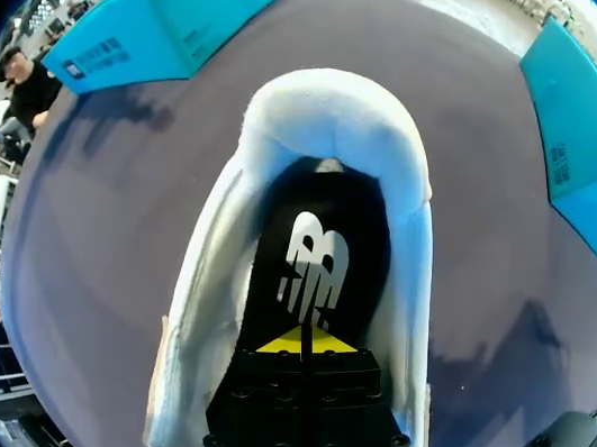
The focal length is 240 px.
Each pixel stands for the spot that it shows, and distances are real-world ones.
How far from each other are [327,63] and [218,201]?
0.648ft

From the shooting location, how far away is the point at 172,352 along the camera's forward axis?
6.9 centimetres

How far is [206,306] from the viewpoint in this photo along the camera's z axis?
8.5 centimetres

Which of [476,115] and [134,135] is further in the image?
[134,135]

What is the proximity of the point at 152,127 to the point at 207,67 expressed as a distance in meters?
0.089

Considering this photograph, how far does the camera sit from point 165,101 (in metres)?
0.202

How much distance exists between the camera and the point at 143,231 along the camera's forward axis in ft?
0.555

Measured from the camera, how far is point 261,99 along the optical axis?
53 millimetres

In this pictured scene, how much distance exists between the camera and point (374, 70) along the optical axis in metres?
0.187

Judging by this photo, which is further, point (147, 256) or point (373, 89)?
point (147, 256)

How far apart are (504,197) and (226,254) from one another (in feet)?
0.720

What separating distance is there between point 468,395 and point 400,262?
0.559 ft

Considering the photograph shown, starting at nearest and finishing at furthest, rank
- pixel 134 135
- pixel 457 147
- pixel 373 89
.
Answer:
1. pixel 373 89
2. pixel 457 147
3. pixel 134 135

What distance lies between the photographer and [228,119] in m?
0.185

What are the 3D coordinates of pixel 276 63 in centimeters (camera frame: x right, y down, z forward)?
(-2.4, -16.1, 19.8)

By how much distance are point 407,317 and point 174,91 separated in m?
0.282

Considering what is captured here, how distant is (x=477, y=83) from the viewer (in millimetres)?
179

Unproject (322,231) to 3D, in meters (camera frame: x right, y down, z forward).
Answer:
(0.012, 0.004, 0.120)

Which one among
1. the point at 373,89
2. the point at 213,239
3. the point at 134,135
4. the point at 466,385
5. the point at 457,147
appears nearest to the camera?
the point at 373,89

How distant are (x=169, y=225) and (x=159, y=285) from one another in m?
0.048

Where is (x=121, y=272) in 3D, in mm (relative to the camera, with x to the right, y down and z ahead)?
(-157, 40, 163)

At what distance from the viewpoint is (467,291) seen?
136mm

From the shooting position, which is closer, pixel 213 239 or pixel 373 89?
pixel 373 89
